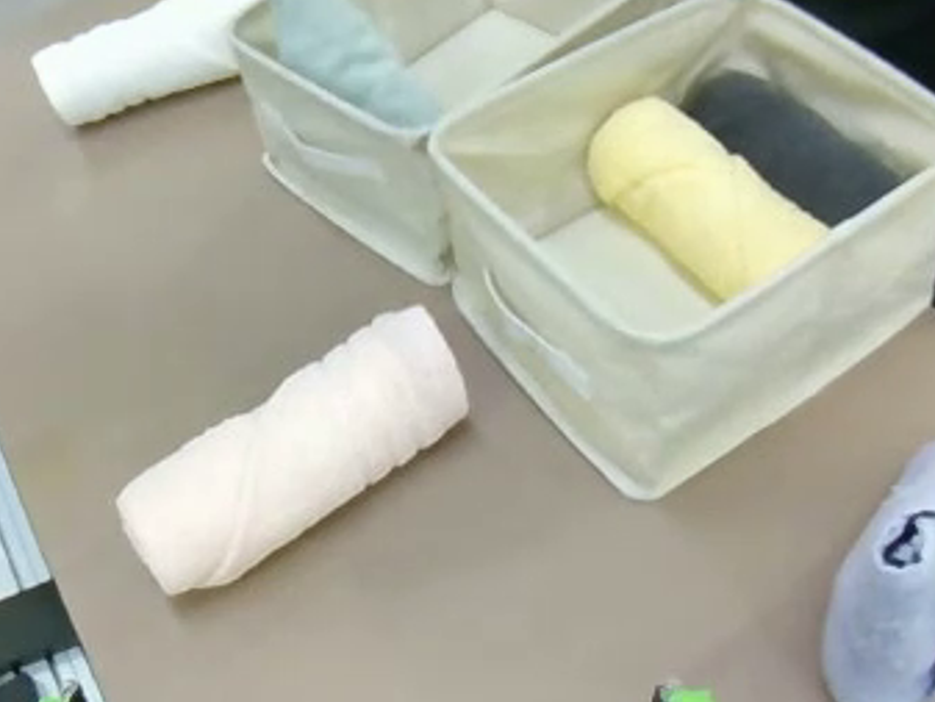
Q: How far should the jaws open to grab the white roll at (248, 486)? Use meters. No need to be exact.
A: 0.07 m
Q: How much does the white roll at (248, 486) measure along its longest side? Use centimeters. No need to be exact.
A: 21 cm
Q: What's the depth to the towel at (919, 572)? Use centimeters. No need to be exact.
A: 34 cm
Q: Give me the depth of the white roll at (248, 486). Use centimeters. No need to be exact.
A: 57 cm
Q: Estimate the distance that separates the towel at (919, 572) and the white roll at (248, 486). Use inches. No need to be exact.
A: 14 in
